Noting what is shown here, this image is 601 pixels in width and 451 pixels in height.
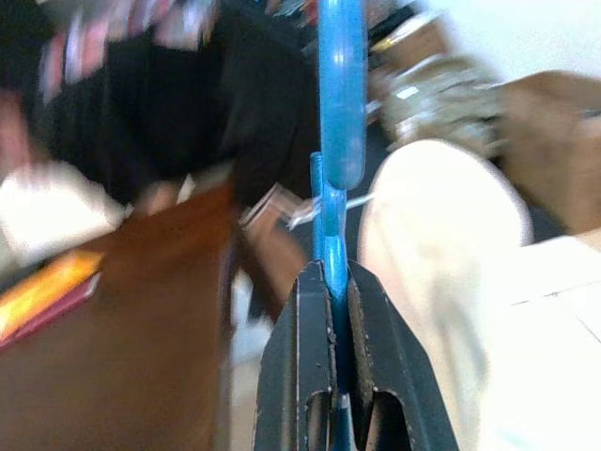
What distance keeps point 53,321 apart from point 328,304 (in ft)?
1.62

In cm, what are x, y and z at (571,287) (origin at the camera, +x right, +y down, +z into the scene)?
(66.3, 17.4, 91.7)

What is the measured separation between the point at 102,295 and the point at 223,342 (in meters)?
0.23

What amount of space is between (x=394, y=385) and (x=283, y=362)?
2.0 centimetres

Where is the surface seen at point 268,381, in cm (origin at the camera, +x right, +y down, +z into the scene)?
(-0.6, 3.0, 6.9)

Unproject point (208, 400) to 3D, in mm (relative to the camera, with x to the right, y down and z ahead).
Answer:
(-69, 138, 282)

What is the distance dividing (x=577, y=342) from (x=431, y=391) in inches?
39.02

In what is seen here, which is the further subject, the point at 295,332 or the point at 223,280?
the point at 223,280

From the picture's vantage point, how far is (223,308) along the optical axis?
0.37 metres

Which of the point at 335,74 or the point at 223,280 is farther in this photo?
the point at 223,280

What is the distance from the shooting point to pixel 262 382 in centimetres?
7.0

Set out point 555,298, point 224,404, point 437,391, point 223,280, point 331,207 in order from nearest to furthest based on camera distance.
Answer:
point 437,391
point 331,207
point 224,404
point 223,280
point 555,298

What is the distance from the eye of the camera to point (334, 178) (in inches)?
3.30

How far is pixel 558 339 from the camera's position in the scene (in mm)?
839

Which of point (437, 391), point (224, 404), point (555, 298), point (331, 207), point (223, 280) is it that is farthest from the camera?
point (555, 298)

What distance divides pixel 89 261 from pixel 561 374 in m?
0.93

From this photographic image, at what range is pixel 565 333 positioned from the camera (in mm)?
846

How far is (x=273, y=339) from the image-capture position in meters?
0.08

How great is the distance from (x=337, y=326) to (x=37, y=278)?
634 millimetres

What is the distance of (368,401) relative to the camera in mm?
65

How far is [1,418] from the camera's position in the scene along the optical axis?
13.36 inches

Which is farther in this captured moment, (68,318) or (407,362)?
(68,318)

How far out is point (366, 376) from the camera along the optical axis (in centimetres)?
6.6
